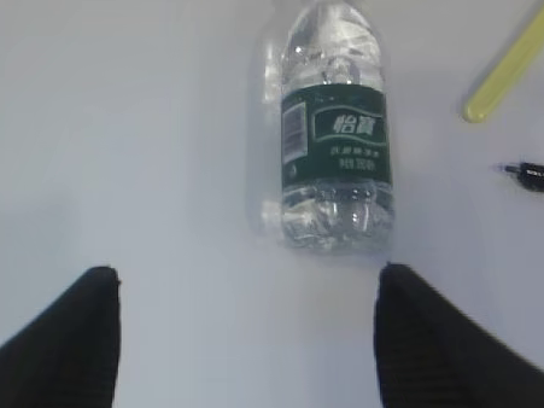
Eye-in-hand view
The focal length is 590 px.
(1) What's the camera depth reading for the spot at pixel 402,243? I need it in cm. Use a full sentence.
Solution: The spot at pixel 402,243 has a depth from the camera of 35.6 cm.
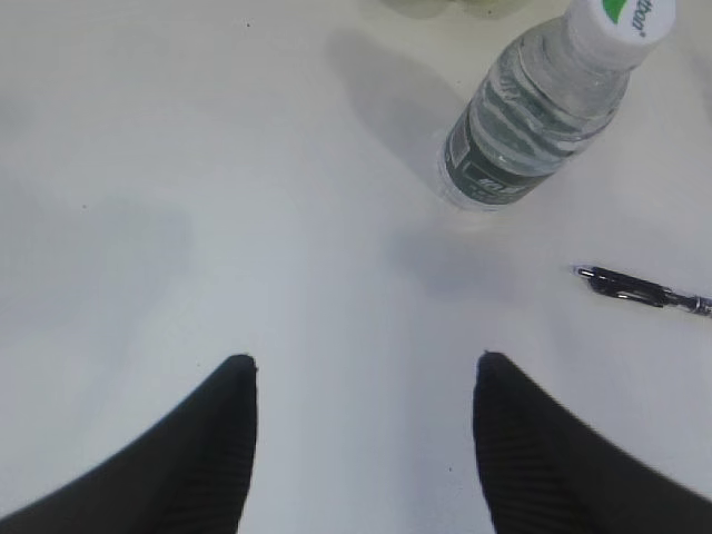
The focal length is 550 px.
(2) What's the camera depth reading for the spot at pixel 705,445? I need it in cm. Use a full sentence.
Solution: The spot at pixel 705,445 has a depth from the camera of 33.3 cm.
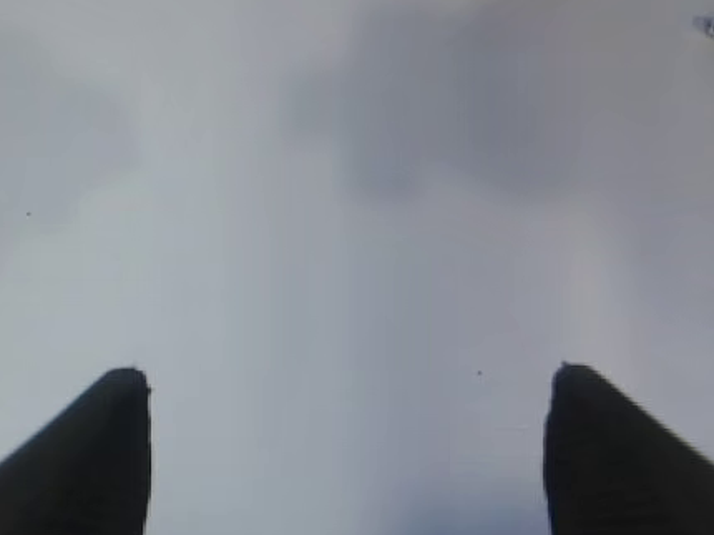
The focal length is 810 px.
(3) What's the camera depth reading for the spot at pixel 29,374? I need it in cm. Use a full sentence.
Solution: The spot at pixel 29,374 has a depth from the camera of 26.1 cm.
